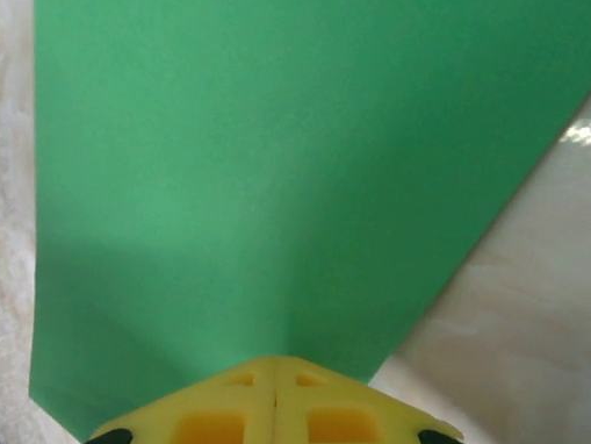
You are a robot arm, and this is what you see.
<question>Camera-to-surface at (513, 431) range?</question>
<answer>86 millimetres</answer>
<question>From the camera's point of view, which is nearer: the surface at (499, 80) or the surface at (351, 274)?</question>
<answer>the surface at (499, 80)</answer>
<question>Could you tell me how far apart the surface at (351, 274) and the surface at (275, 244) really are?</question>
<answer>22 millimetres</answer>
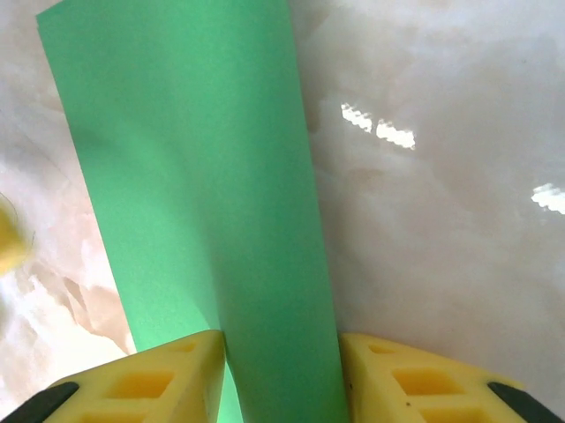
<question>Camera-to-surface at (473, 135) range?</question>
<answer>67 millimetres</answer>
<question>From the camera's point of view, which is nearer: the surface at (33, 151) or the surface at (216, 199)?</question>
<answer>the surface at (216, 199)</answer>
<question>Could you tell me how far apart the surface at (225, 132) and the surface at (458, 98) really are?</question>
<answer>45 millimetres</answer>
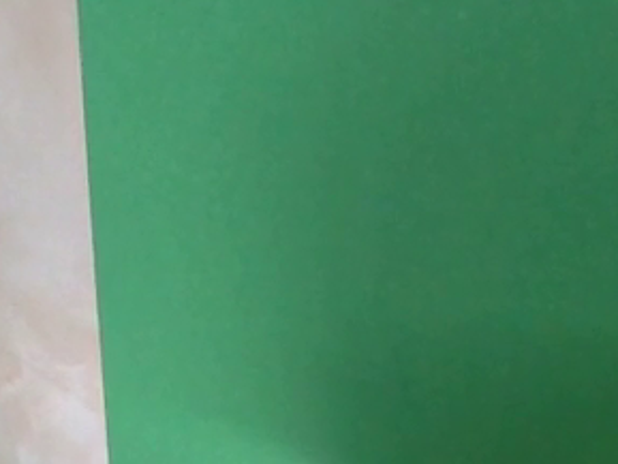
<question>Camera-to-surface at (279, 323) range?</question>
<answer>103 millimetres</answer>
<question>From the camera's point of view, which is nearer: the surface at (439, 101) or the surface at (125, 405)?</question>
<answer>the surface at (439, 101)</answer>
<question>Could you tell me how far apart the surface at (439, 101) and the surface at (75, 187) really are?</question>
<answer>55 millimetres</answer>
